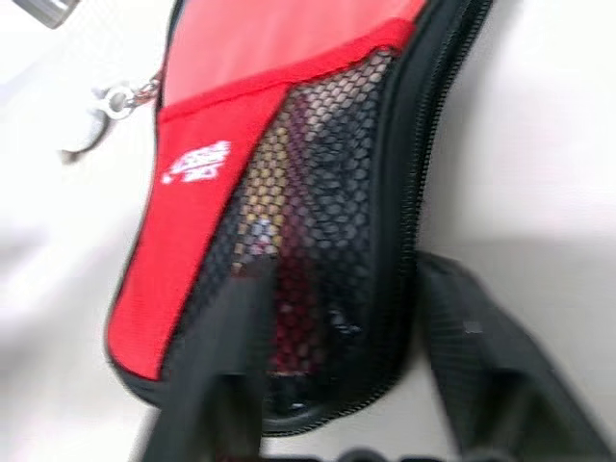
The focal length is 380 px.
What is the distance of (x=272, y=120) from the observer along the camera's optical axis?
0.132m

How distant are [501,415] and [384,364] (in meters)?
0.031

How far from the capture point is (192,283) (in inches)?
4.83

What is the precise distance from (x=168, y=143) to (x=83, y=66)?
242mm

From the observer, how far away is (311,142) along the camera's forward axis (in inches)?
4.64

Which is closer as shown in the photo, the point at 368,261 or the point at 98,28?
the point at 368,261

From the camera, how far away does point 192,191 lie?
141 millimetres

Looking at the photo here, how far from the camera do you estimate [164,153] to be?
6.58 inches

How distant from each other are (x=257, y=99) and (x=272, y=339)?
91mm

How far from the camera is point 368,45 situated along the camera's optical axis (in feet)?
0.385

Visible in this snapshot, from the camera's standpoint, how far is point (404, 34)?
11.1 centimetres

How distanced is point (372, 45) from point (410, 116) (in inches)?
1.16

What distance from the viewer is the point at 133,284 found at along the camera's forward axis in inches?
5.84

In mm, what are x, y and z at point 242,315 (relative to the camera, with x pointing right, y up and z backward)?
(-12, -16, -71)

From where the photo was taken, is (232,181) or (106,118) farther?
(106,118)

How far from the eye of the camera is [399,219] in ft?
0.315

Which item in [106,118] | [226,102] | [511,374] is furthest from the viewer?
[106,118]

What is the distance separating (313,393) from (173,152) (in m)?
0.116

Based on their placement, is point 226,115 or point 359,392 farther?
point 226,115

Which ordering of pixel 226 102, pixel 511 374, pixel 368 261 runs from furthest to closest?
pixel 226 102 → pixel 368 261 → pixel 511 374

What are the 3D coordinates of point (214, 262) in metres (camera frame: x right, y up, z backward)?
(-0.028, -0.010, -0.119)

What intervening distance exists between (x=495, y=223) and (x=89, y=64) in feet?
1.168

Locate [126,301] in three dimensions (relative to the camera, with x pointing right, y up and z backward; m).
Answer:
(-0.069, -0.027, -0.147)
